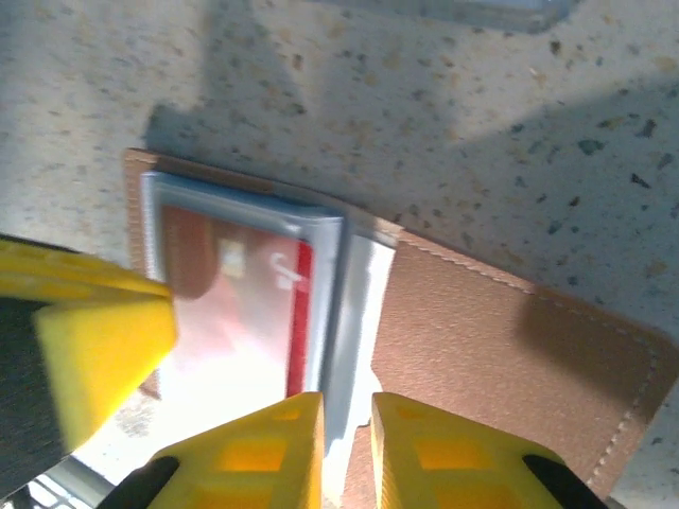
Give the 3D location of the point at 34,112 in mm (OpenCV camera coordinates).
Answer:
(-119, -57, 159)

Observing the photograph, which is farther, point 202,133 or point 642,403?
point 202,133

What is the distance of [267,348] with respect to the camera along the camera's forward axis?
5.00 inches

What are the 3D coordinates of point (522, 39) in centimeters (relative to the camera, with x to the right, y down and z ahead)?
(3.7, -4.5, 8.4)

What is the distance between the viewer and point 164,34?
0.398ft

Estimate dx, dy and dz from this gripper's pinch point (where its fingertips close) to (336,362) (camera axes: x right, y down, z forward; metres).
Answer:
(-0.003, -0.003, 0.036)

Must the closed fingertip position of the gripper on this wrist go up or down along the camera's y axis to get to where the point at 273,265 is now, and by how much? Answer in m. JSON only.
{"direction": "up", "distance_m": 0.033}

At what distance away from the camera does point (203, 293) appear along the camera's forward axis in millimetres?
132

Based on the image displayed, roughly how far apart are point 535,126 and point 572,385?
6.4 centimetres

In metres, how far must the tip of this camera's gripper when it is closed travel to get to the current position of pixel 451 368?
0.04

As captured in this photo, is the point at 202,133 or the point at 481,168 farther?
the point at 202,133

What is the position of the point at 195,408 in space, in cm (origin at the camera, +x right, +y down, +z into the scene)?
(-5.5, 5.7, 15.6)

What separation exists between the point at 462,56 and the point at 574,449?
103 mm

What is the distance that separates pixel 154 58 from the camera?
0.13 meters

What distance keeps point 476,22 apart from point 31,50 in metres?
0.15

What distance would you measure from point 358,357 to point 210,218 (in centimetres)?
6.1

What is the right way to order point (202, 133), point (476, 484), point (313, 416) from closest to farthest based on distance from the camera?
point (476, 484) → point (313, 416) → point (202, 133)

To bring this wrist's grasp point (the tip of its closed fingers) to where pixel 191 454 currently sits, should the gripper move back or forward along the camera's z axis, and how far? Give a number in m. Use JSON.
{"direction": "back", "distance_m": 0.029}

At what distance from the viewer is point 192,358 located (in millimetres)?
145

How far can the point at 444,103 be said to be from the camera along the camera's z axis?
9.5 centimetres

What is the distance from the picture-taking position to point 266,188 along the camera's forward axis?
12.4 cm

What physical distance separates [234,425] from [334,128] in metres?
0.07

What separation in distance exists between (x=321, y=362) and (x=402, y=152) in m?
0.07

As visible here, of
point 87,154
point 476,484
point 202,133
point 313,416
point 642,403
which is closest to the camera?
point 476,484

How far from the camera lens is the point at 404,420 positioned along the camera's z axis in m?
0.08

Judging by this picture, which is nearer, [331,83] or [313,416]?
[313,416]

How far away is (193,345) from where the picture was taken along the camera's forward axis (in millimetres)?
142
